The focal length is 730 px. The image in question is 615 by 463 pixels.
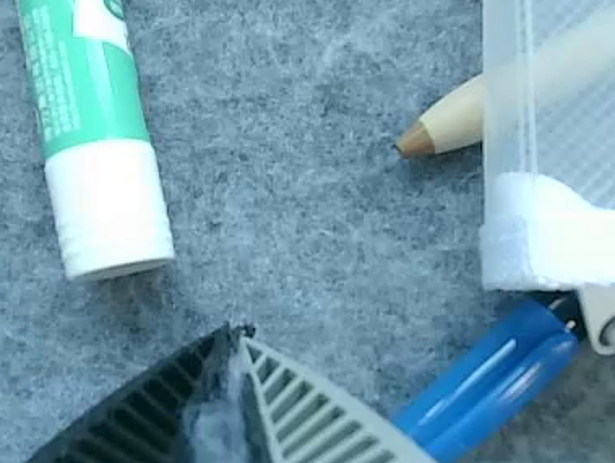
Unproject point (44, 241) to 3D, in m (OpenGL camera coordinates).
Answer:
(-0.052, -0.002, -0.142)

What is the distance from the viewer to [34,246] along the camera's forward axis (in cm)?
14.2

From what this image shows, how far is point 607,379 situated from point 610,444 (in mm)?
11

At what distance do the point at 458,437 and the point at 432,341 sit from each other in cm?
1.8

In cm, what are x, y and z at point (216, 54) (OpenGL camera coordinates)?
(-1.8, 3.5, -14.4)

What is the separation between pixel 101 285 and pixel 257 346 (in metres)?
0.035

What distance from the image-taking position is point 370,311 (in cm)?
13.7

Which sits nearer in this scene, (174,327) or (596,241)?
(596,241)

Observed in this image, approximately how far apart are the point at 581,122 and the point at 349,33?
4.6cm

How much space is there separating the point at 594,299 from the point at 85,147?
9.1 cm

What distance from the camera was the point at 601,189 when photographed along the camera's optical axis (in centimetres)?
13.6

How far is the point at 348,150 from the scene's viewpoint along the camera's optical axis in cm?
14.0

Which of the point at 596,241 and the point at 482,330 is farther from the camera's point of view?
the point at 482,330

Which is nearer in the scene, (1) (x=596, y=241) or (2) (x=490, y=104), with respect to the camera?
(1) (x=596, y=241)

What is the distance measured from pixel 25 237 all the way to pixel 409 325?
7.7 centimetres

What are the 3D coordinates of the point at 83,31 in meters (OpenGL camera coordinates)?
(-0.040, 0.036, -0.128)

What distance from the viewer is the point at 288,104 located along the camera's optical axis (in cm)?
14.2

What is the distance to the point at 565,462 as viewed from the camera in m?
0.133

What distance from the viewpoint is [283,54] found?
0.469 ft

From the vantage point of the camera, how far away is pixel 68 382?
0.457ft

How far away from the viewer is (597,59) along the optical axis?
0.132 m
